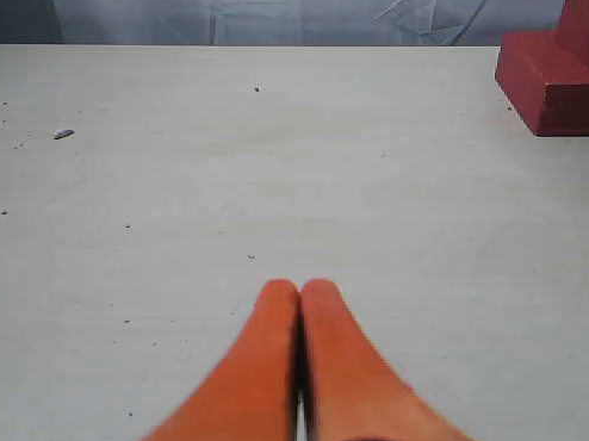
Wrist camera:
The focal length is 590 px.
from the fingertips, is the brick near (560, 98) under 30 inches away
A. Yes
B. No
A.
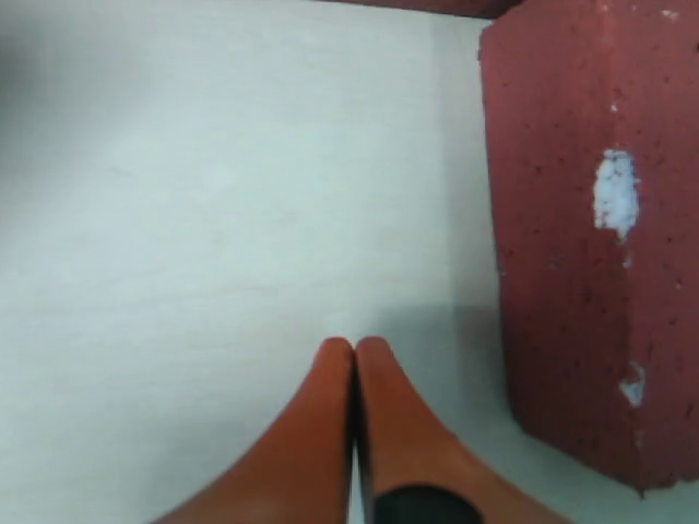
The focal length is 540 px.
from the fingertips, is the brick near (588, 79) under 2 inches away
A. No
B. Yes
A.
